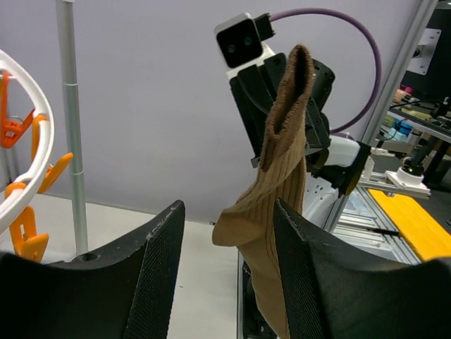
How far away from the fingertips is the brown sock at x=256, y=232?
~0.066m.
